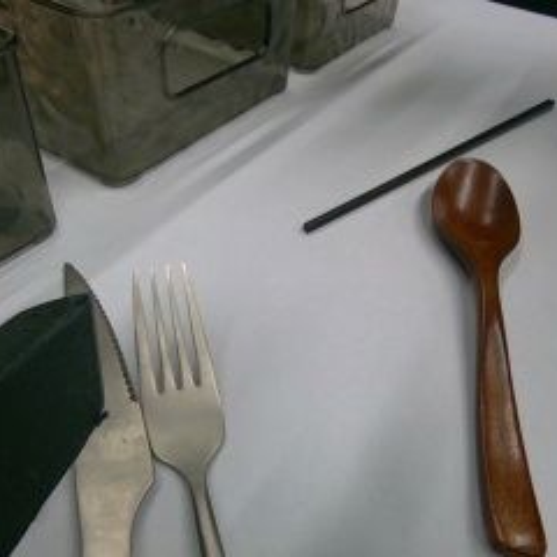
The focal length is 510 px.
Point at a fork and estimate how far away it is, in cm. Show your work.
Location: (182, 400)
Endpoints: (147, 420), (218, 406)
Size in the image = √((218 − 147)² + (420 − 406)²) = 72 px
Actual size ≈ 2.2 cm
Depth = focal length × actual size ÷ size in the image = 510 × 2.2 ÷ 72 = 15.6 cm
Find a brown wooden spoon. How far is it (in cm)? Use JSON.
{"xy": [474, 210], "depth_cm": 22.7}
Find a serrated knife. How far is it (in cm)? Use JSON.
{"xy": [112, 467], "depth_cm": 14.3}
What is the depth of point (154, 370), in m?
0.170
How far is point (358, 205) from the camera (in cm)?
24.6
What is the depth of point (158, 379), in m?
0.168
